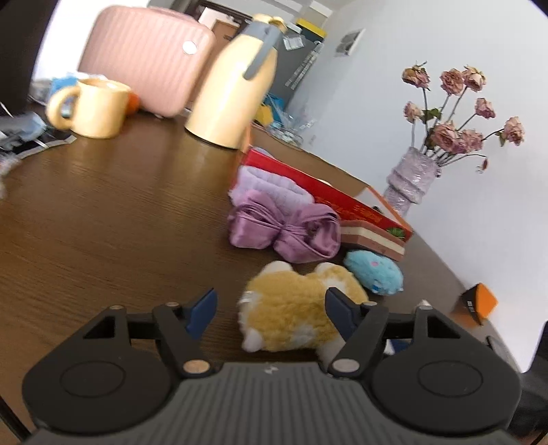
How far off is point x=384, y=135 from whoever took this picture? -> Looks like 123.0 cm.
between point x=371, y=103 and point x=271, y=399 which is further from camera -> Point x=371, y=103, it's more distant.
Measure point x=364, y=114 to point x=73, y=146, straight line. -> About 158.5 cm apart.
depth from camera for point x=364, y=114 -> Roughly 143.8 cm.
